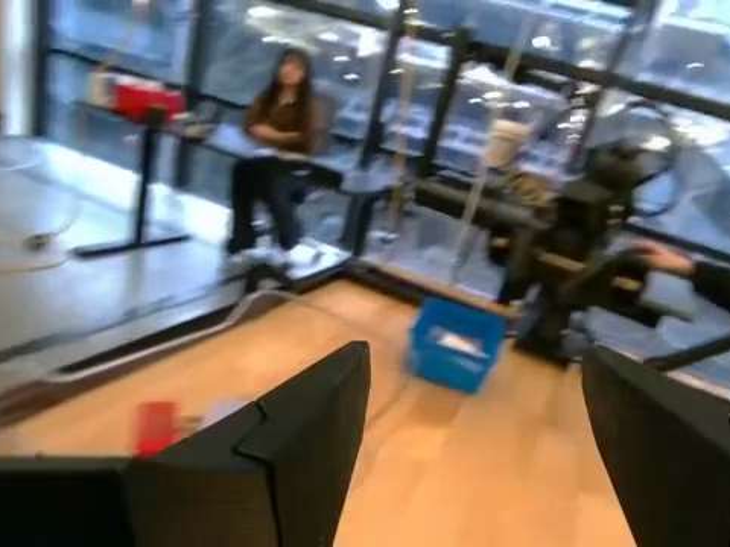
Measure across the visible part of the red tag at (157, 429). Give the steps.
Actual size ≈ 2.8 cm
Endpoints: (137, 429), (178, 429)
Apparent size = 178 − 137 = 41 px
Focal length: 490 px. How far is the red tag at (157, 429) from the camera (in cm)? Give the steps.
Depth = focal length × actual size ÷ apparent size = 490 × 2.8 ÷ 41 = 33.5 cm
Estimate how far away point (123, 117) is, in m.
2.348
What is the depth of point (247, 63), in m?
3.782
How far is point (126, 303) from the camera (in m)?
2.260
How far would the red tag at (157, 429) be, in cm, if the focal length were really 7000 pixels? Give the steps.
Depth = focal length × actual size ÷ apparent size = 7000 × 2.8 ÷ 41 = 478.0 cm
